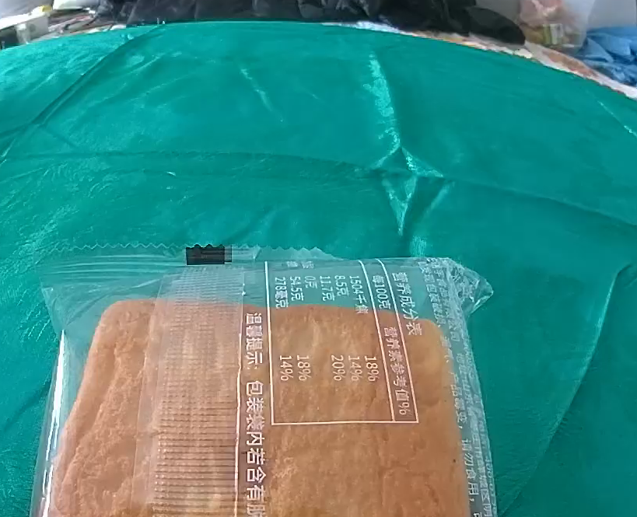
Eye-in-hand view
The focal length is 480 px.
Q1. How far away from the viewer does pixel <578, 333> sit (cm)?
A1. 16.5 cm

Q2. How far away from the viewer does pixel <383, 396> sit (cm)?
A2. 8.4 cm

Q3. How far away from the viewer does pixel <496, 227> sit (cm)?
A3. 21.1 cm

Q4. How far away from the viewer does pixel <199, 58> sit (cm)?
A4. 37.7 cm

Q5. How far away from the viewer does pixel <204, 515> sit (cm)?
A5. 6.5 cm

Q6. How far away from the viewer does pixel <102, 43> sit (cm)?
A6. 44.1 cm

